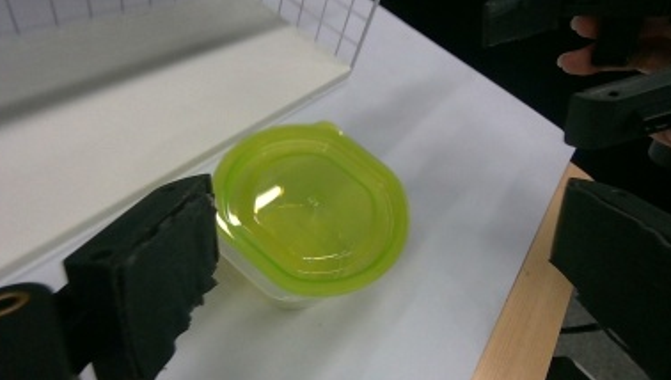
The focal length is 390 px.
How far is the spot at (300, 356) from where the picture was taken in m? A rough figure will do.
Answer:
0.21
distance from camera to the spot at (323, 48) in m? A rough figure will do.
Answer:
0.38
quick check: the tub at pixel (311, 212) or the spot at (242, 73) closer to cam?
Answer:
tub at pixel (311, 212)
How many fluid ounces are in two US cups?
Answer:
16 fluid ounces
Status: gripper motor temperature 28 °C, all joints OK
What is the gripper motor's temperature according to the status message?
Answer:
28 °C
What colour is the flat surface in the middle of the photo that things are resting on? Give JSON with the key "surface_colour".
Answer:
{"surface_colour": "white"}
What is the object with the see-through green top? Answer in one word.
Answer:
Container
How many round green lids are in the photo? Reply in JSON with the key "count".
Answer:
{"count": 1}
